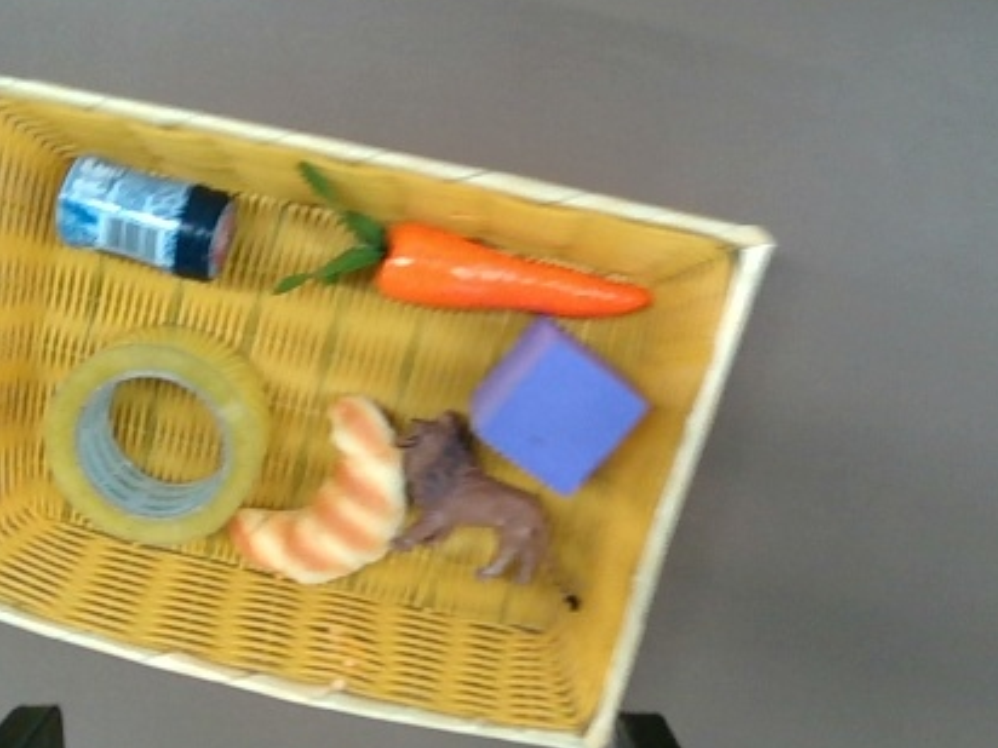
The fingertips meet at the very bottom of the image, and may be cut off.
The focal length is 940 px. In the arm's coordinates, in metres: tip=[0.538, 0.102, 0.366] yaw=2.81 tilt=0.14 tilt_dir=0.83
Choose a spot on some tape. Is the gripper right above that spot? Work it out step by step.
Tape: at (144, 509)
Going straight down, the gripper lands at: (419, 341)
Error right in the image ≈ -0.149 m
Error up in the image ≈ -0.083 m
Image right, in the arm's axes = (cos(yaw), sin(yaw)) = (cos(2.81), sin(2.81)) = (-0.946, 0.326)
Image up, in the arm's axes = (-sin(yaw), cos(yaw)) = (-0.326, -0.946)
Move = error right · image right + error up · image up = -0.149 · (-0.946, 0.326) + (-0.083) · (-0.326, -0.946) = (0.168, 0.030) m
New position = tip + move = (0.538, 0.102) + (0.168, 0.030) = (0.706, 0.132) m
Distance to move = √(0.168² + 0.030²) = 0.171 m
Lined up (within 0.02 m)? 0.171 ≥ 0.02, so no
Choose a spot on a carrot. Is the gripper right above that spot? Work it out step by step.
Carrot: at (429, 267)
Going straight down, the gripper lands at: (419, 341)
Error right in the image ≈ 0.007 m
Error up in the image ≈ 0.046 m
Image right, in the arm's axes = (cos(yaw), sin(yaw)) = (cos(2.81), sin(2.81)) = (-0.946, 0.326)
Image up, in the arm's axes = (-sin(yaw), cos(yaw)) = (-0.326, -0.946)
Move = error right · image right + error up · image up = 0.007 · (-0.946, 0.326) + 0.046 · (-0.326, -0.946) = (-0.022, -0.041) m
New position = tip + move = (0.538, 0.102) + (-0.022, -0.041) = (0.516, 0.061) m
Distance to move = √((-0.022)² + (-0.041)²) = 0.047 m
Lined up (within 0.02 m)? 0.047 ≥ 0.02, so no
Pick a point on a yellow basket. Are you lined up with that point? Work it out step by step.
Yellow basket: at (417, 642)
Going straight down, the gripper lands at: (419, 341)
Error right in the image ≈ -0.003 m
Error up in the image ≈ -0.172 m
Image right, in the arm's axes = (cos(yaw), sin(yaw)) = (cos(2.81), sin(2.81)) = (-0.946, 0.326)
Image up, in the arm's axes = (-sin(yaw), cos(yaw)) = (-0.326, -0.946)
Move = error right · image right + error up · image up = -0.003 · (-0.946, 0.326) + (-0.172) · (-0.326, -0.946) = (0.059, 0.162) m
New position = tip + move = (0.538, 0.102) + (0.059, 0.162) = (0.597, 0.264) m
Distance to move = √(0.059² + 0.162²) = 0.172 m
Lined up (within 0.02 m)? 0.172 ≥ 0.02, so no
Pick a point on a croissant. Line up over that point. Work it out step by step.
Croissant: at (320, 541)
Going straight down, the gripper lands at: (419, 341)
Error right in the image ≈ -0.054 m
Error up in the image ≈ -0.104 m
Image right, in the arm's axes = (cos(yaw), sin(yaw)) = (cos(2.81), sin(2.81)) = (-0.946, 0.326)
Image up, in the arm's axes = (-sin(yaw), cos(yaw)) = (-0.326, -0.946)
Move = error right · image right + error up · image up = -0.054 · (-0.946, 0.326) + (-0.104) · (-0.326, -0.946) = (0.085, 0.081) m
New position = tip + move = (0.538, 0.102) + (0.085, 0.081) = (0.623, 0.183) m
Distance to move = √(0.085² + 0.081²) = 0.117 m
Lined up before the move (within 0.02 m)? 0.117 ≥ 0.02, so no
